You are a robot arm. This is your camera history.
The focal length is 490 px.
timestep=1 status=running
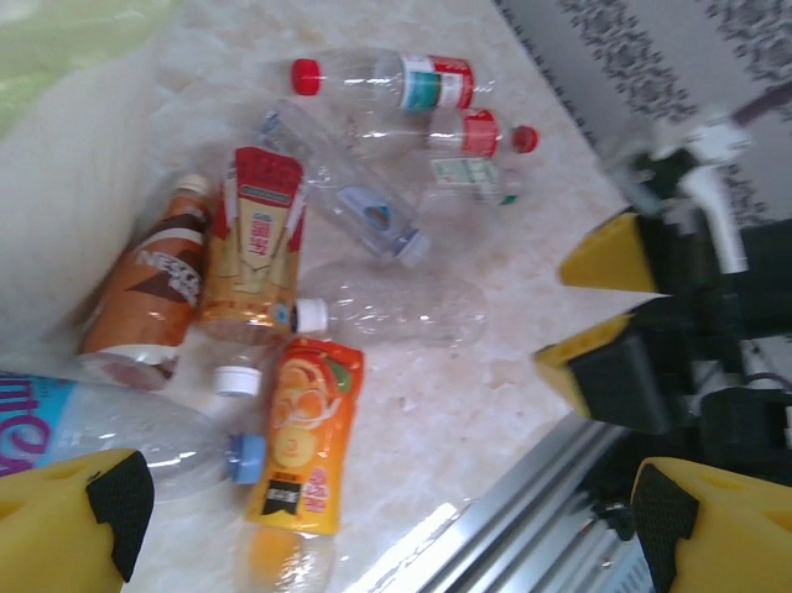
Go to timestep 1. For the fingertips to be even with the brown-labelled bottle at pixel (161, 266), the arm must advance 219 millimetres.
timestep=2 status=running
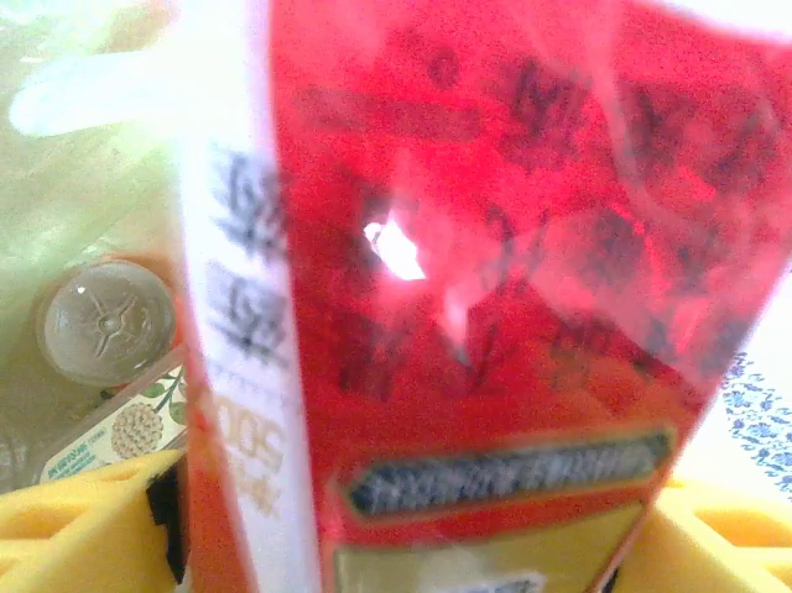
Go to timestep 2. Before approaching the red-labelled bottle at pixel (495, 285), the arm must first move 12 millimetres to the right and 49 millimetres up.
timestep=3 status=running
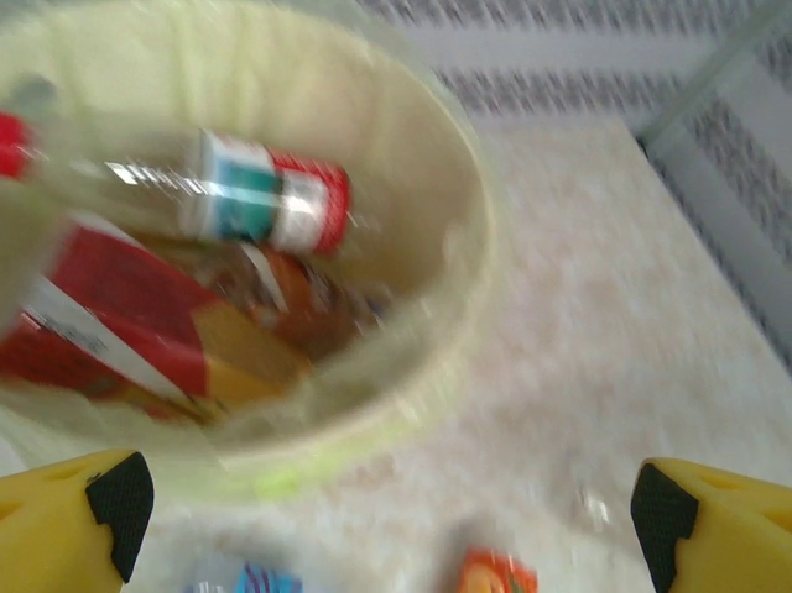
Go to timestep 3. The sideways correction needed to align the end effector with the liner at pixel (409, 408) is 7 millimetres to the right.
